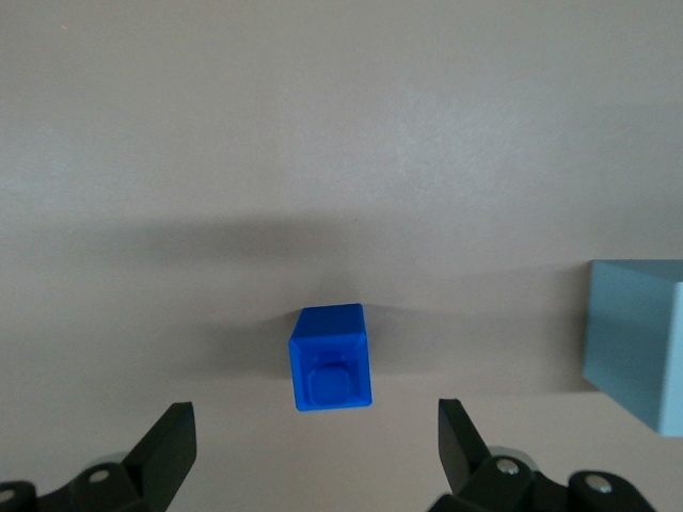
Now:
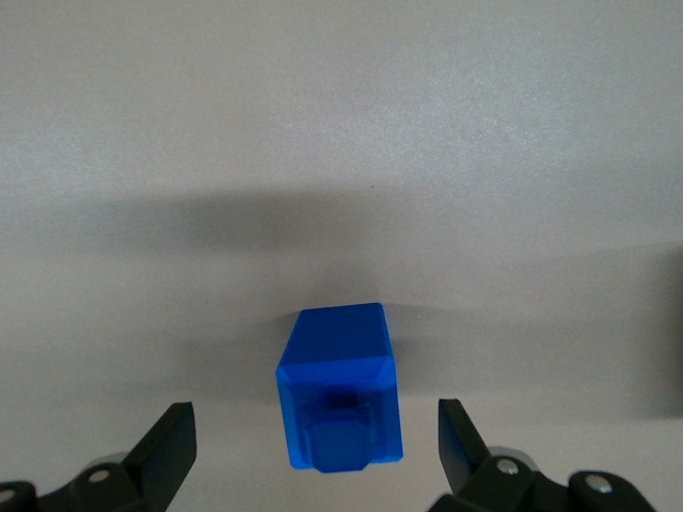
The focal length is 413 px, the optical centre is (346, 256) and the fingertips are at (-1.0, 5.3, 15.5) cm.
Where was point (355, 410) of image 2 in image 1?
[341, 365]
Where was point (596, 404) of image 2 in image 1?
[517, 381]
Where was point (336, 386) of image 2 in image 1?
[328, 351]
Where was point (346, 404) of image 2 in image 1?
[335, 364]
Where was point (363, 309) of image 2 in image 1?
[348, 307]
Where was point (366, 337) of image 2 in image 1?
[349, 322]
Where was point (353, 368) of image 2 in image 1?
[340, 340]
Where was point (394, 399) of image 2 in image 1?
[366, 366]
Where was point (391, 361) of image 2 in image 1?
[364, 336]
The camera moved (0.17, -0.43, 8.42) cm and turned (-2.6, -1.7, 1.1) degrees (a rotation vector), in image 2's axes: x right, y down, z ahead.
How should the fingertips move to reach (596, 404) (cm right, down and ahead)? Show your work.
Same point in image 1: (517, 381)
Lens distortion: small
With the camera's turn undone = (517, 381) rotated by (2.6, 1.7, -1.1) degrees = (531, 359)
Shift in x = 531 - 596 = -65 px
Pixels from centre = 531 - 346 = 185 px
Depth = (focal length · move right - pixels from centre · move ahead) / shift = (413 · 0.17 - 185 · 8.42) / (-65) = (70.21 - 1557.7) / (-65) = -1487.49 / (-65) = 22.9 cm
Right of the camera ≈ 14.0 cm
Down from the camera ≈ 8.3 cm
From the fingertips = (right, down, depth) - fingertips = (14.0, 8.3, 22.9) - (-1.0, 5.3, 15.5) = (15.0, 3.0, 7.4) cm
Would closing now pinch that exact spot? no
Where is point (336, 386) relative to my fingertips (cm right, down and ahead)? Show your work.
Same point in image 1: (328, 351)
Lens distortion: small
With the camera's turn undone = (328, 351) rotated by (2.6, 1.7, -1.1) degrees = (342, 332)
Shift in y = 332 - 386 = -54 px
Pixels from centre = 332 - 256 = 76 px
Depth = (focal length · move down - pixels from centre · move ahead) / shift = (413 · (-0.43) - 76 · 8.42) / (-54) = (-177.59 - 639.92) / (-54) = -817.51 / (-54) = 15.1 cm
Right of the camera = (x - centre x) · depth / focal length = (336 - 346) · 15.1 / 413 = -0.4 cm
Down from the camera = (y - centre y) · depth / focal length = (386 - 256) · 15.1 / 413 = 4.8 cm
From the fingertips = (right, down, depth) - fingertips = (-0.4, 4.8, 15.1) - (-1.0, 5.3, 15.5) = (0.6, -0.5, -0.4) cm
Would closing now pinch that exact spot? yes
